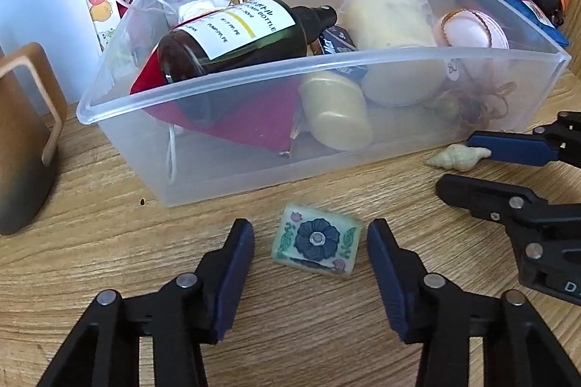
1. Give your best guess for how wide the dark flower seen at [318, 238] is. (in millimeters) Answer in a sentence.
I'd say 18 millimeters.
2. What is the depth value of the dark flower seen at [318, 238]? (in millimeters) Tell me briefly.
Depth: 115 millimeters.
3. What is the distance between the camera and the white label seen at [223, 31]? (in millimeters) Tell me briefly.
Roughly 89 millimeters from the viewpoint.
